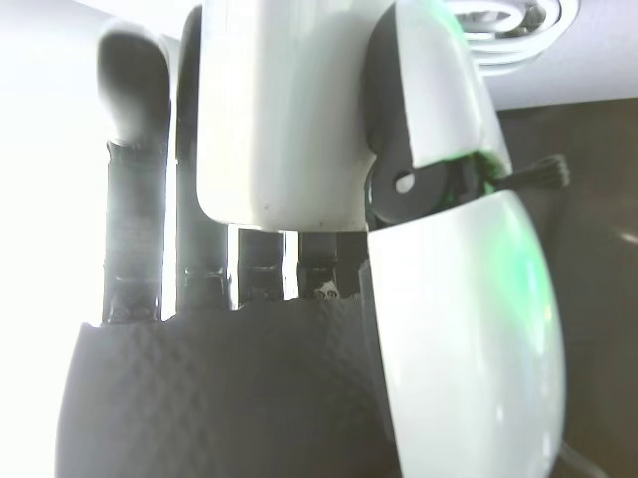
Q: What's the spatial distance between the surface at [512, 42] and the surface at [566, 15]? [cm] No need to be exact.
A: about 3 cm
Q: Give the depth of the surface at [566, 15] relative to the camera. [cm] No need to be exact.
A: about 19 cm
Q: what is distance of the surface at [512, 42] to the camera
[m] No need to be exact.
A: about 0.21 m
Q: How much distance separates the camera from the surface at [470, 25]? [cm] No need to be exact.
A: about 21 cm
